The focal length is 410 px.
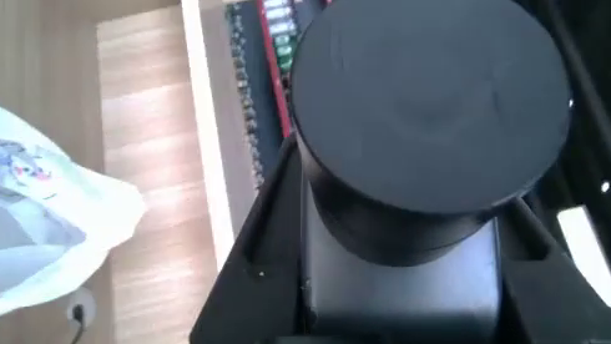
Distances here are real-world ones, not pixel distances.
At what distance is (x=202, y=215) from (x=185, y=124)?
0.177 meters

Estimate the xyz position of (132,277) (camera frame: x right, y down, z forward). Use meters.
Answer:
(-0.272, 0.166, 0.663)

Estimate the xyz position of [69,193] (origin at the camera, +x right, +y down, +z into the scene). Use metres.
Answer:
(-0.281, 0.025, 0.502)

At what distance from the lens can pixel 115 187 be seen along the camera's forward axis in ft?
1.759

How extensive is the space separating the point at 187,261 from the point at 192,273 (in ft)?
0.073

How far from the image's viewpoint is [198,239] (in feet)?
2.197

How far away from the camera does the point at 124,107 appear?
77.0 cm

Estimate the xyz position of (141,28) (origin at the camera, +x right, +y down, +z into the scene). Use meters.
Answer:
(-0.330, -0.294, 0.829)

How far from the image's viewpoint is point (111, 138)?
75.0 cm

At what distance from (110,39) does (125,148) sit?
0.817ft

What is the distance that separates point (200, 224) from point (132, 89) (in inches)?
12.06

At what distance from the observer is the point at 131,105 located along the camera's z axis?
771 mm

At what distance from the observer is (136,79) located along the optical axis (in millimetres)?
788

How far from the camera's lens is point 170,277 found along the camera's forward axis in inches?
25.78

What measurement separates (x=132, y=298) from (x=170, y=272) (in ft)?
0.221

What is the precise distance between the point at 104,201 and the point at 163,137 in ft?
0.769

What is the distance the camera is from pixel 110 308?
2.141ft

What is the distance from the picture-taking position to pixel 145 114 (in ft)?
2.500
